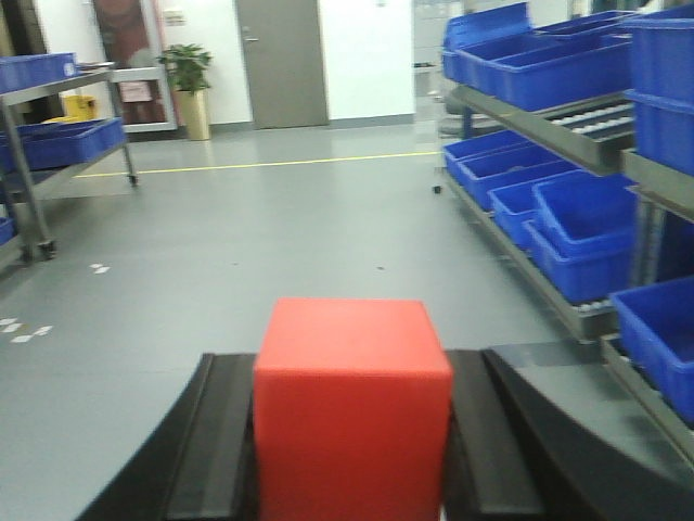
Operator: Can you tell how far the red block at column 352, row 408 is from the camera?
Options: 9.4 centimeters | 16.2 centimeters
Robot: 9.4 centimeters
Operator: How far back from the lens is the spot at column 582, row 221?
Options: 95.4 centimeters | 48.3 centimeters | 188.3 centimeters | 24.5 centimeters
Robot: 188.3 centimeters
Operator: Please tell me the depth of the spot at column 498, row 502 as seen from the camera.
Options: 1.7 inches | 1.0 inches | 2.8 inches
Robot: 2.8 inches
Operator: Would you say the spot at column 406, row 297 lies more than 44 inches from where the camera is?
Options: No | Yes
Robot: Yes
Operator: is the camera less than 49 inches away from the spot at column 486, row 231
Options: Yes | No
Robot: No
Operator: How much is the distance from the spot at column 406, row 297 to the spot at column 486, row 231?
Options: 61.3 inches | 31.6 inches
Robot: 31.6 inches
